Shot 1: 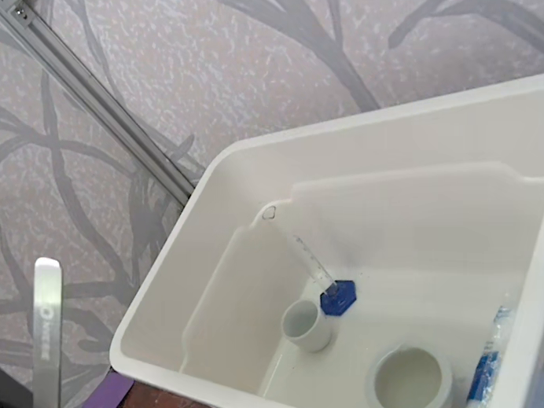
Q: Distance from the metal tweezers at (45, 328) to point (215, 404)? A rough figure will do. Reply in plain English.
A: Point (215, 404) and the metal tweezers at (45, 328) sit about 7 in from each other.
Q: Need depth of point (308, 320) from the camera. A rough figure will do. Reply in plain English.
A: The estimated depth of point (308, 320) from the camera is 21 in.
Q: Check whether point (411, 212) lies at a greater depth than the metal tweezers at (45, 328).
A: yep
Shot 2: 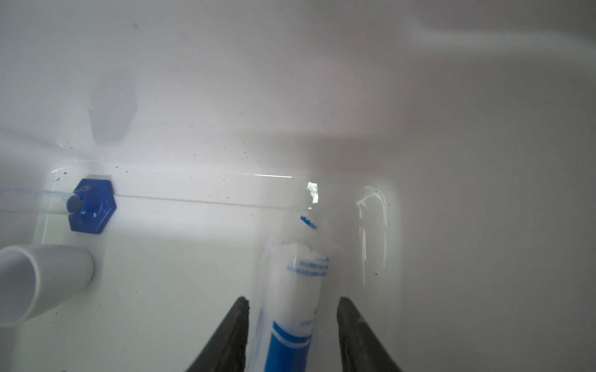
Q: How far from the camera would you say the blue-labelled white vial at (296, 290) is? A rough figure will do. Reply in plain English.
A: Measured from the camera, the blue-labelled white vial at (296, 290) is 4 in away.
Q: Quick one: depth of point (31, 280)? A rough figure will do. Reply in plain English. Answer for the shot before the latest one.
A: The depth of point (31, 280) is 29 in.
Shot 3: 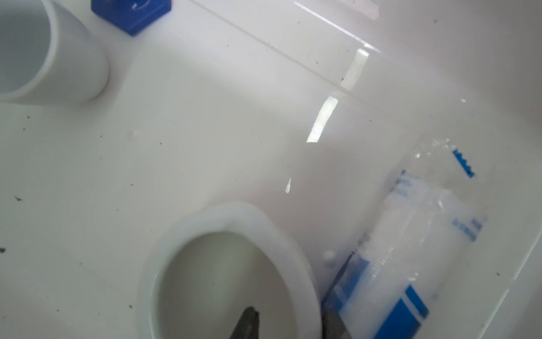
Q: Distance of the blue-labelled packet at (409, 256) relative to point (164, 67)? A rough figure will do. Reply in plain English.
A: Point (164, 67) and the blue-labelled packet at (409, 256) are 5 in apart.
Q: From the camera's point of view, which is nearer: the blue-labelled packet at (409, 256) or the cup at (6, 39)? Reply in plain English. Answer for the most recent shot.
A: Between the blue-labelled packet at (409, 256) and the cup at (6, 39), the one more in the foreground is the blue-labelled packet.
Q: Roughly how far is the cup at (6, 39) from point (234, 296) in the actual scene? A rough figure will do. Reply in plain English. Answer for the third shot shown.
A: A string stretched from the cup at (6, 39) to point (234, 296) would measure 6 in.
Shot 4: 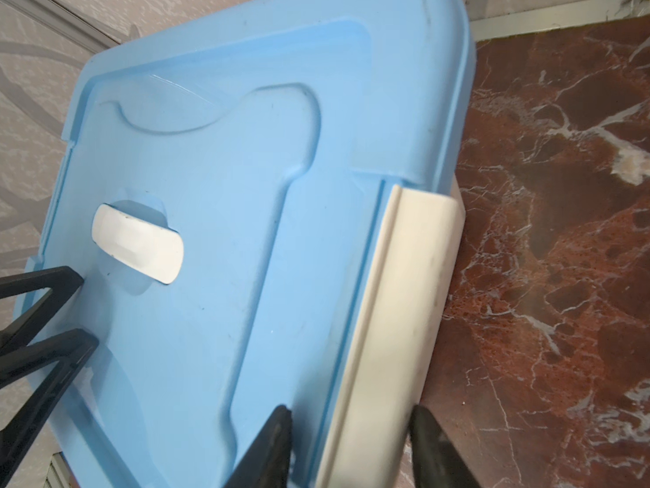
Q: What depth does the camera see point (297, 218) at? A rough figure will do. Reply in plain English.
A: Seen from the camera, point (297, 218) lies at a depth of 4 in.
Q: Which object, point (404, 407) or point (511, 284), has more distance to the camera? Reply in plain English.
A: Looking at point (404, 407) and point (511, 284), the one further back is point (511, 284).
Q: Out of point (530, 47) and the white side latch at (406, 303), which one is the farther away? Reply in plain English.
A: Depth comparison of point (530, 47) and the white side latch at (406, 303): the farther is point (530, 47).
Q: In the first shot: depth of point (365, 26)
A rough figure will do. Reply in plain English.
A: The camera's distance to point (365, 26) comes out to 22 in.
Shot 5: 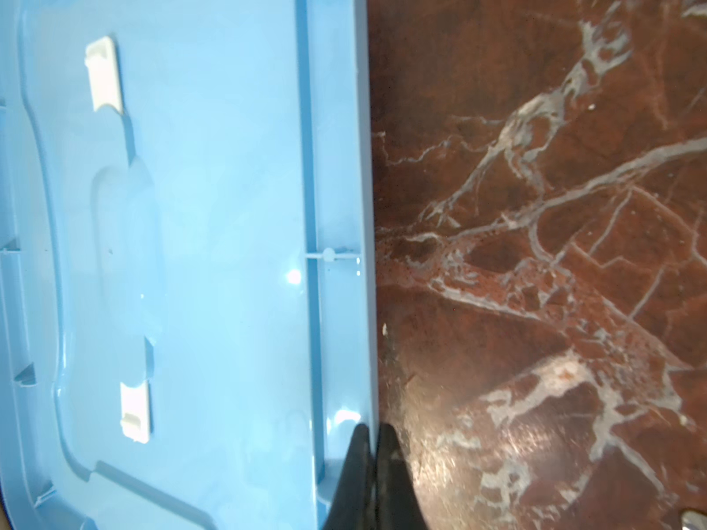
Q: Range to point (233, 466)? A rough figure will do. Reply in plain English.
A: Point (233, 466) sits 5 in from the camera.
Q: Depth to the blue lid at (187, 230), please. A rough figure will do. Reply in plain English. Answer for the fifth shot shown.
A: In camera coordinates, the blue lid at (187, 230) has a depth of 5 in.
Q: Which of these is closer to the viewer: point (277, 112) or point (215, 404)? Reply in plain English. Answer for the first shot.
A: Weighing point (277, 112) against point (215, 404) for camera distance, the nearer is point (215, 404).
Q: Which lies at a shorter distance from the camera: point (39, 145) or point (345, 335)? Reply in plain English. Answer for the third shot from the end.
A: Of point (345, 335) and point (39, 145), the one nearer the lens is point (345, 335).
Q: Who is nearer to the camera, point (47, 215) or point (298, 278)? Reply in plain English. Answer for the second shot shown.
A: Weighing point (47, 215) against point (298, 278) for camera distance, the nearer is point (298, 278).
